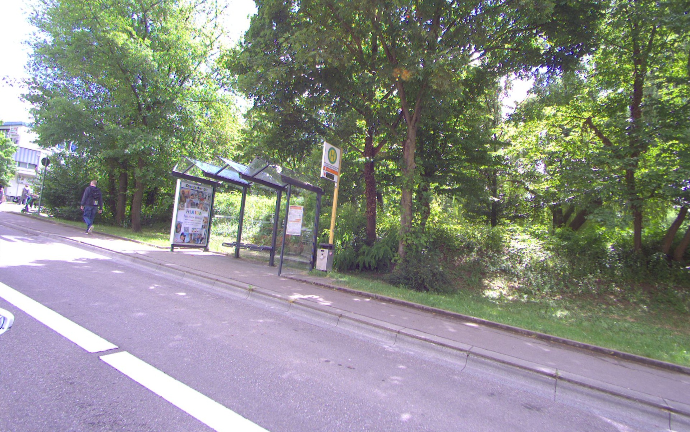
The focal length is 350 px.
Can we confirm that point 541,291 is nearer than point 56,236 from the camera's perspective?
Yes

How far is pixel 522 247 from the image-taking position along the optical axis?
12.3 metres

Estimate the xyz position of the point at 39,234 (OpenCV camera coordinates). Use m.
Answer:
(-10.03, 0.29, 11.59)

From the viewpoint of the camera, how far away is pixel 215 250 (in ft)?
46.9

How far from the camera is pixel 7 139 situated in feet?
145

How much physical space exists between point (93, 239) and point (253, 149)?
2144 cm

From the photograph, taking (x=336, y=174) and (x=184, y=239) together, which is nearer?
(x=336, y=174)

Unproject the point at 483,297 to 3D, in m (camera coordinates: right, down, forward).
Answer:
(3.84, 1.94, 9.91)

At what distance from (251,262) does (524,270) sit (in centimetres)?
882

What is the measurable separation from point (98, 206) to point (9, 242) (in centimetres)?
333

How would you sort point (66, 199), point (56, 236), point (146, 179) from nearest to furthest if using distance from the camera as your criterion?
point (56, 236) → point (146, 179) → point (66, 199)

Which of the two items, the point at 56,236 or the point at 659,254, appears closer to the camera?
the point at 659,254

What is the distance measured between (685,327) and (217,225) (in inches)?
714

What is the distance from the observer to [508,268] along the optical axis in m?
11.6

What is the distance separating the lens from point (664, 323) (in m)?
8.14

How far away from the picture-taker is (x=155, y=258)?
9.04 meters

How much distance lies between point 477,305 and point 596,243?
7.18 meters

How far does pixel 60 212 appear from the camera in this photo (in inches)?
737

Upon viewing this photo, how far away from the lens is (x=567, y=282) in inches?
415

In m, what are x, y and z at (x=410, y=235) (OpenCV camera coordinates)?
(1.76, 0.27, 9.68)

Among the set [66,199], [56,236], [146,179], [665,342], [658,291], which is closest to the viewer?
[665,342]

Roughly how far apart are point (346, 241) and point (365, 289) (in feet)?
17.2

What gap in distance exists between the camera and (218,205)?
20.2 metres
